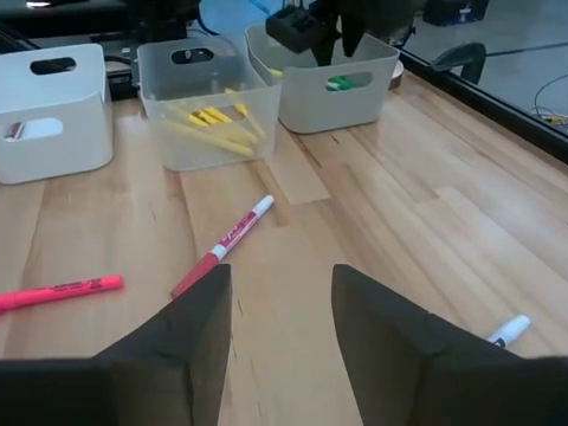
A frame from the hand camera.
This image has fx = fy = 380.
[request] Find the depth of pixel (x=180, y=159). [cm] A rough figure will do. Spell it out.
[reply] Thirty-nine centimetres
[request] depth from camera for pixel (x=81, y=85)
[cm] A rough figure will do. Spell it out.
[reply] Forty-nine centimetres
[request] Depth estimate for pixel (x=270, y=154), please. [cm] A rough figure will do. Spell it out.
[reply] Forty-two centimetres
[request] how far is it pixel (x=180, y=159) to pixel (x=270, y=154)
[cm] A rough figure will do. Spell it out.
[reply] Ten centimetres
